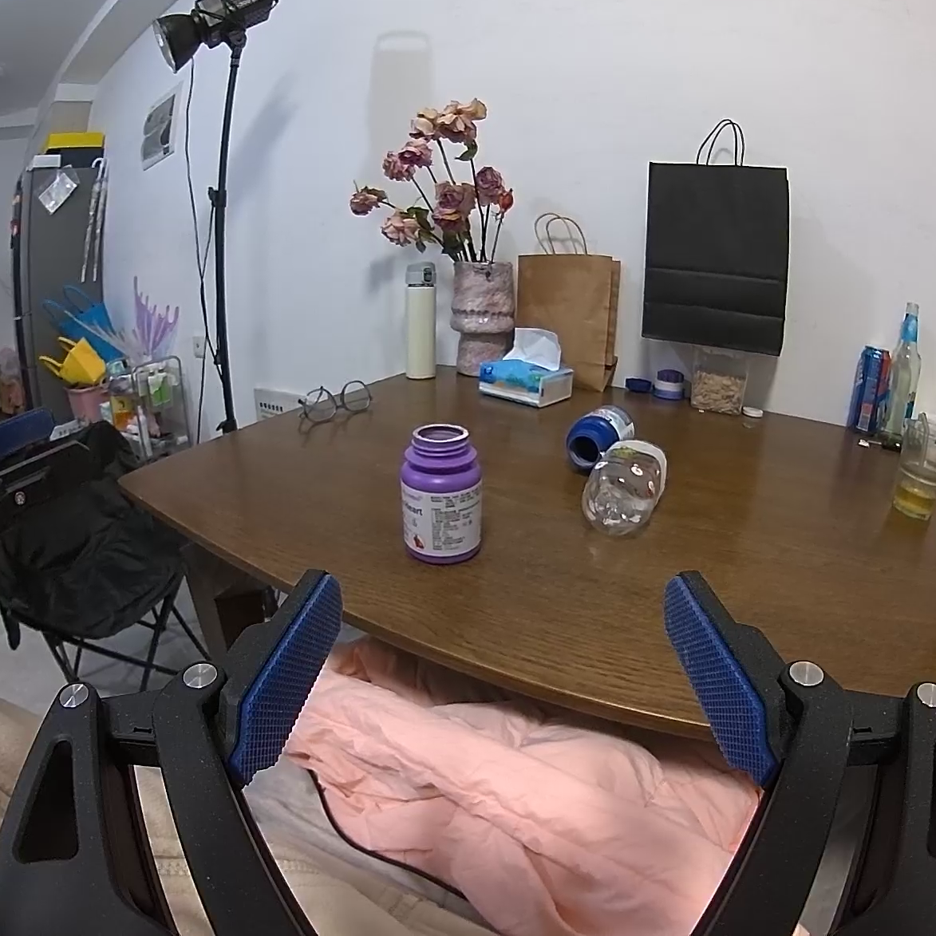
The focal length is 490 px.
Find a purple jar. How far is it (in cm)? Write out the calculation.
Location: (441, 491)
Edges: (441, 424), (441, 563)
Span in the image = 563 − 424 = 139 px
Physical span ≈ 10.8 cm
Distance = focal length × physical span / span in the image = 490 × 10.8 / 139 = 38.1 cm
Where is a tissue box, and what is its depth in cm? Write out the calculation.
Location: (535, 386)
Edges: (479, 379), (571, 389)
Span in the image = √((571 − 479)² + (389 − 379)²) = 93 px
Physical span ≈ 16.2 cm
Distance = focal length × physical span / span in the image = 490 × 16.2 / 93 = 85.4 cm
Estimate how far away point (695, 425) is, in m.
0.750
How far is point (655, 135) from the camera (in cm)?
80.1
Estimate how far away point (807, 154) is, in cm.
68.2
